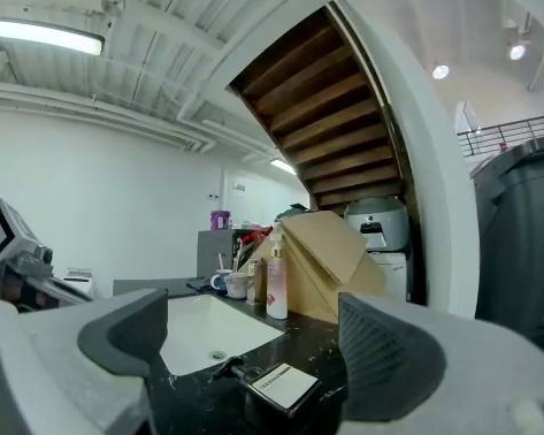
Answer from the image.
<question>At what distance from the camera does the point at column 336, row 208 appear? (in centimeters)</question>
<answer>255 cm</answer>
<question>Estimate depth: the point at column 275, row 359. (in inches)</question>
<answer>12 in</answer>
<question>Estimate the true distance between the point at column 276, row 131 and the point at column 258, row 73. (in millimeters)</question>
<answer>708 mm</answer>
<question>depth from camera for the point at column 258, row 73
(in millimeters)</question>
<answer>1472 mm</answer>
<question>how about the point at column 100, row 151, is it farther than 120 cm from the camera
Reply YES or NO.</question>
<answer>YES</answer>
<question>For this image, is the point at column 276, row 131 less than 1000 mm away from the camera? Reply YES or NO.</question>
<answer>NO</answer>
